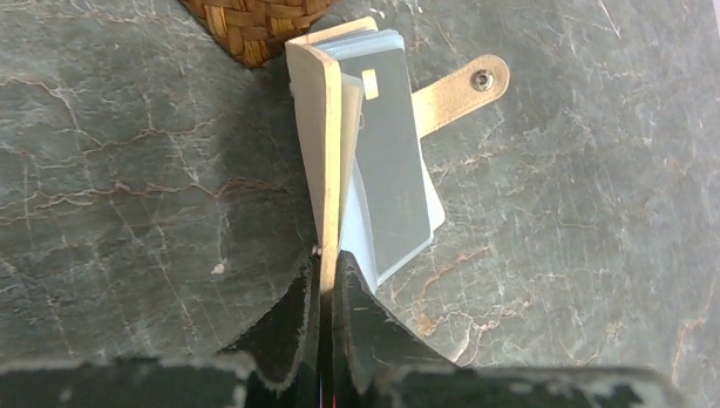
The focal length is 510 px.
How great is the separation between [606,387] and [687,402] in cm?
49.3

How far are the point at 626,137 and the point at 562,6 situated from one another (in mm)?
124

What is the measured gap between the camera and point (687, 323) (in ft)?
1.49

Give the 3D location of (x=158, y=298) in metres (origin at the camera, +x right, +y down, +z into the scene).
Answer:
(-0.064, 0.030, 0.159)

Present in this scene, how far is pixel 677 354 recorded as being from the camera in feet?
1.41

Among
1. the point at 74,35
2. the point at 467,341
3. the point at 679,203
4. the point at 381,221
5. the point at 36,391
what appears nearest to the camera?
the point at 36,391

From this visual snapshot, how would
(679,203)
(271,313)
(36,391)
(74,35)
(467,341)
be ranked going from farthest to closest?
(679,203), (467,341), (74,35), (271,313), (36,391)

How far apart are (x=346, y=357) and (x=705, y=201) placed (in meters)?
0.59

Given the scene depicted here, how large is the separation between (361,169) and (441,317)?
0.09 meters

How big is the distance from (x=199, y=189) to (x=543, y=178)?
232 millimetres

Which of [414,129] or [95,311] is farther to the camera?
[414,129]

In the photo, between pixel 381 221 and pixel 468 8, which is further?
pixel 468 8

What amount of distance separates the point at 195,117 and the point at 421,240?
113 millimetres

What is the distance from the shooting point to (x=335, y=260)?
13.2cm

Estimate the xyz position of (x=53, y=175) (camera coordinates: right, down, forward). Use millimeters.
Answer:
(-90, -8, 144)

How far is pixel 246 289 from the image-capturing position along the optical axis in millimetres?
180

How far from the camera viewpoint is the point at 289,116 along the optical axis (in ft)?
0.67

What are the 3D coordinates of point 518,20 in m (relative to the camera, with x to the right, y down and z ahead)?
(0.106, -0.122, 0.342)

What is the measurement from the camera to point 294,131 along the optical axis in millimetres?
205

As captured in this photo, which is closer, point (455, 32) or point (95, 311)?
point (95, 311)

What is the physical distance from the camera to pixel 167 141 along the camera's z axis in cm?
16.9

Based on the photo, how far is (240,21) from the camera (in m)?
0.18

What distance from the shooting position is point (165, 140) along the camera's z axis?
169 millimetres
